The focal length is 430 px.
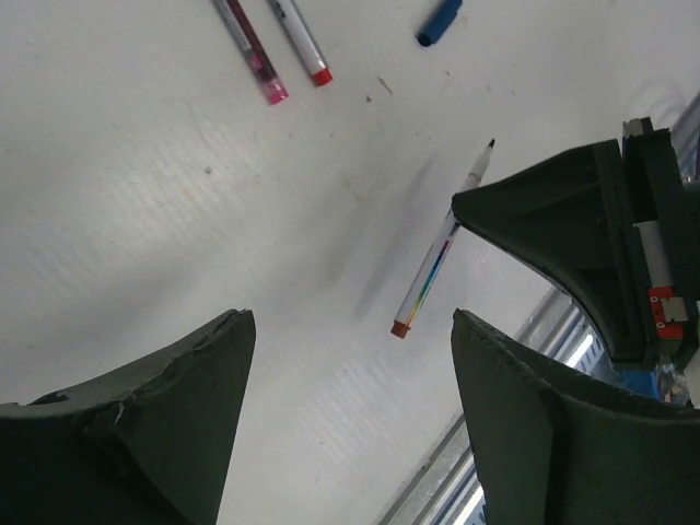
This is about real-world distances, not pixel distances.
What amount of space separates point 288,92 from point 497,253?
8.11 inches

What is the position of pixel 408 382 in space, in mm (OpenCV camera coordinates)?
(41, 82, 306)

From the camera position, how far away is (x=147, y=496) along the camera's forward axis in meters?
0.07

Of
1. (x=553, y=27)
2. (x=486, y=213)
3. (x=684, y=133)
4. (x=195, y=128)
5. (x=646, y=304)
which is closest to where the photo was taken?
(x=646, y=304)

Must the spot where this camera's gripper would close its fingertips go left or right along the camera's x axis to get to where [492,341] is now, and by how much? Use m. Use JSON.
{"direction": "right", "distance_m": 0.036}

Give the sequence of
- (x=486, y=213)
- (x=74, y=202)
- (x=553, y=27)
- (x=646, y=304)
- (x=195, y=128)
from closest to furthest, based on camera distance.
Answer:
(x=646, y=304) < (x=74, y=202) < (x=195, y=128) < (x=486, y=213) < (x=553, y=27)

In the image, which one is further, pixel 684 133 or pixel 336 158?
pixel 684 133

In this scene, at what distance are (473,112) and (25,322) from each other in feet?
0.98

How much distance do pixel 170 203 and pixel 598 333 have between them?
0.21 m

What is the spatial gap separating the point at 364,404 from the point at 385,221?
12.2cm

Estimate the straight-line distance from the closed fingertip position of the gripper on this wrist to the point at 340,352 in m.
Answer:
0.13

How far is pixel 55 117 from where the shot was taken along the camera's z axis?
18.0cm

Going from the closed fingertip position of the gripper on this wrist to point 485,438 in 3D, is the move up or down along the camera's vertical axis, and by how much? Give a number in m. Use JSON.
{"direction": "down", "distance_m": 0.026}

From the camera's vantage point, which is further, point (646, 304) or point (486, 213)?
point (486, 213)

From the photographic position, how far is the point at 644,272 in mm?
167

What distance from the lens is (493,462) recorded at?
10.2 cm

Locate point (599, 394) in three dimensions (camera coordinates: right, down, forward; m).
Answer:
(0.045, 0.023, 0.077)

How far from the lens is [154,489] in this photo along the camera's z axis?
0.08 m

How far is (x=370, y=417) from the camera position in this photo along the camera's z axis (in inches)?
11.43

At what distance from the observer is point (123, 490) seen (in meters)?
0.07

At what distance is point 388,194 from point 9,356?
8.46 inches

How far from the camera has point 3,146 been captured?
17.2 centimetres

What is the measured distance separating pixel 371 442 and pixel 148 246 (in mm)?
193

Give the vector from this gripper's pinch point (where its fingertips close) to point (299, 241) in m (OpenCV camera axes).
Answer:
(-0.030, -0.033, 0.099)

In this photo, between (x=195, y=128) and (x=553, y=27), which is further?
(x=553, y=27)

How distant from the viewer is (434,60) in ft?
0.95

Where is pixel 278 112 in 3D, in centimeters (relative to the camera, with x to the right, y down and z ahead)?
(-3.9, -8.5, 23.4)
